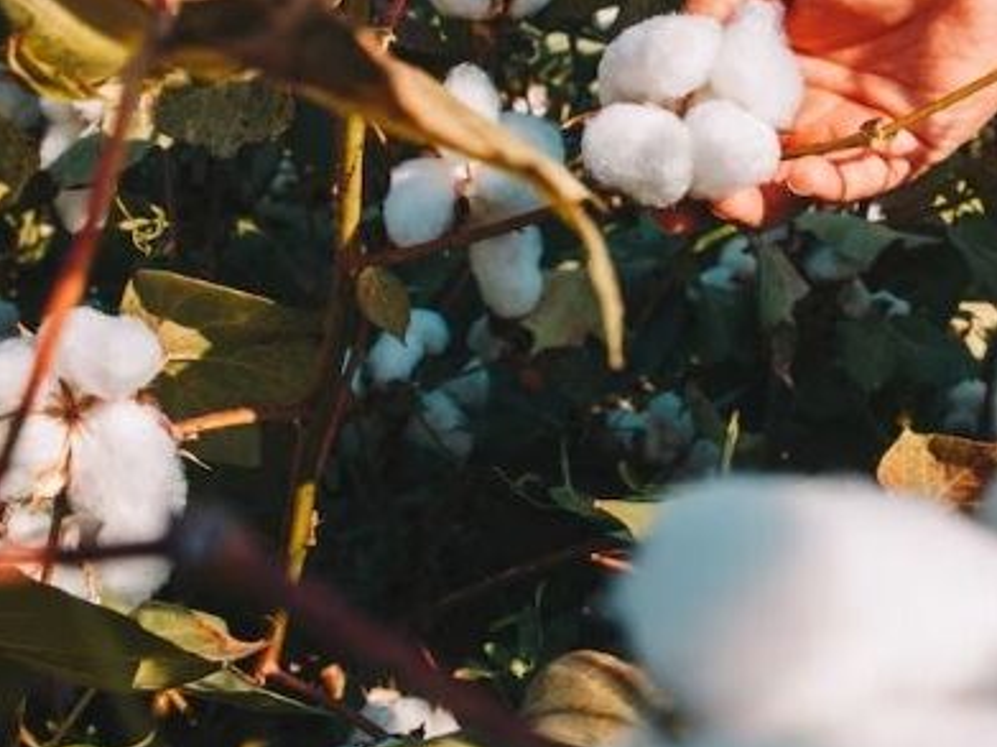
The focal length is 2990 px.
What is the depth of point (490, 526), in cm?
124.1
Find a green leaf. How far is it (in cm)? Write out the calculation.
Position in the image: (223, 345)
Edge pixels: (123, 304), (314, 381)
Size in the image = √((314 − 123)² + (381 − 304)²) = 206 px
Real size ≈ 6.8 cm
Depth = focal length × real size / size in the image = 2990 × 6.8 / 206 = 98.7 cm
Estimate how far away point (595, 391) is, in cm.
121.9
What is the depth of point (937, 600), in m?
0.560
